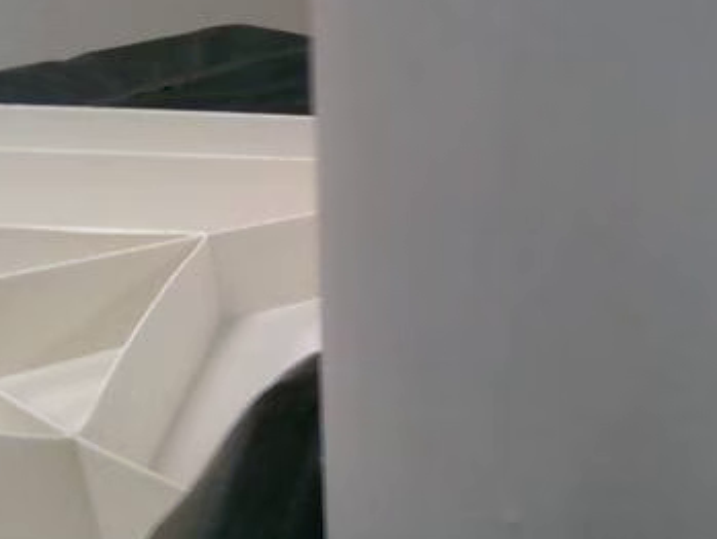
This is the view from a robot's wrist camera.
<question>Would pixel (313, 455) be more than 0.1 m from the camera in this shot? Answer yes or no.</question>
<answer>no</answer>
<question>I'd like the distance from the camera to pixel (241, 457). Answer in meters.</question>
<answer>0.066</answer>
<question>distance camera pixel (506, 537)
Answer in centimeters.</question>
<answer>5.4</answer>
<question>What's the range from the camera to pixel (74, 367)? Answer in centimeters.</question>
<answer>26.3</answer>
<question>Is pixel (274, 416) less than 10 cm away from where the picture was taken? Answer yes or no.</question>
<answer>yes</answer>
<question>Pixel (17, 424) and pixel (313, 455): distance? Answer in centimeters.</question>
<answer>16.6</answer>
